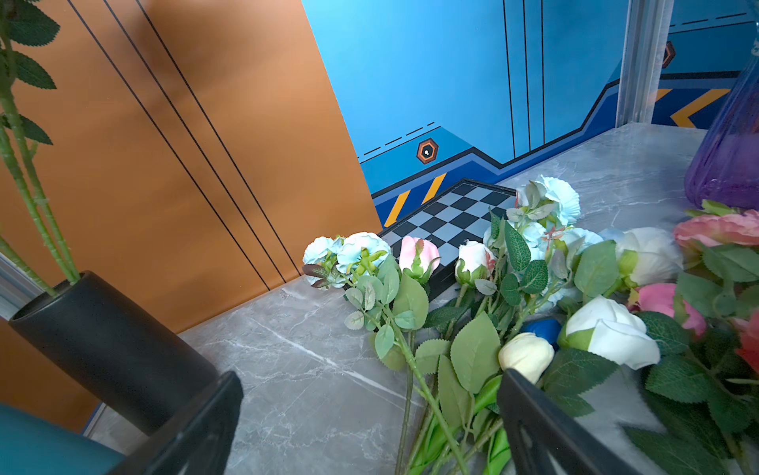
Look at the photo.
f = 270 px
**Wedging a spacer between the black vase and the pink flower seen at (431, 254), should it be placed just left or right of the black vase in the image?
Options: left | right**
right

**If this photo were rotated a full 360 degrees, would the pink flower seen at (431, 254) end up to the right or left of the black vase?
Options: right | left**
right

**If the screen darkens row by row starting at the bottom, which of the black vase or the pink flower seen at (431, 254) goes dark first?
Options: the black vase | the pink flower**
the black vase

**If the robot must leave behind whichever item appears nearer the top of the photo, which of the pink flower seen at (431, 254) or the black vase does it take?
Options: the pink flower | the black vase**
the black vase

